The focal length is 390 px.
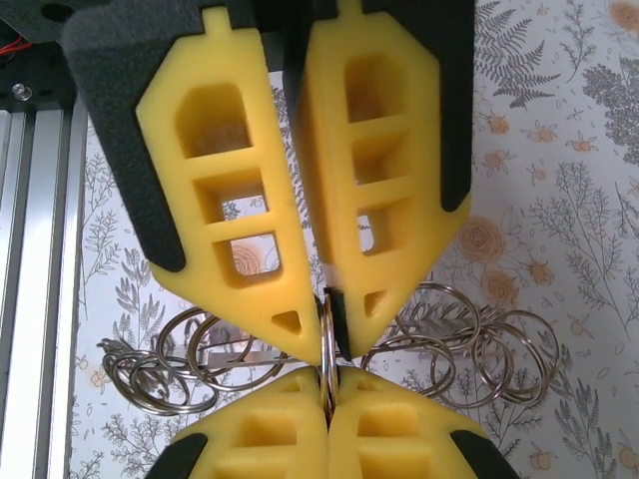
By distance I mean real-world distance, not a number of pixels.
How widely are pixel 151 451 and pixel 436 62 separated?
28.3 cm

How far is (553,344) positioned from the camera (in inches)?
11.43

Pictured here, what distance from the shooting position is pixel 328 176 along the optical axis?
65mm

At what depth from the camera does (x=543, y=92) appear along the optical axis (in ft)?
1.217

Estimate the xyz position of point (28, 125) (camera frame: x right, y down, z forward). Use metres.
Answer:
(-0.250, -0.097, 0.327)

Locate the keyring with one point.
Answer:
[325,344]

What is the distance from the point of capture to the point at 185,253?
0.210 ft

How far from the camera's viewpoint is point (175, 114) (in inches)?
2.24

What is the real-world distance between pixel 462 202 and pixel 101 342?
28.0 centimetres

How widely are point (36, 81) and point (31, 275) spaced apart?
170 mm

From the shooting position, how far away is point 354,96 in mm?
70

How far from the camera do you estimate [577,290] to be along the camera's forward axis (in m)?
0.306

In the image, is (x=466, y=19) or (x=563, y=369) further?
(x=563, y=369)

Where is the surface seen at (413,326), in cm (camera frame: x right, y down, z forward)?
(6.7, 6.4, 28.6)

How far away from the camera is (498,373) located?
11.04 inches

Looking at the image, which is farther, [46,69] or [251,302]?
[46,69]

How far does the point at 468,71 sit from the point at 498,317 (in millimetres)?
270

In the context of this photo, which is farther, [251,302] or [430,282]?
[430,282]
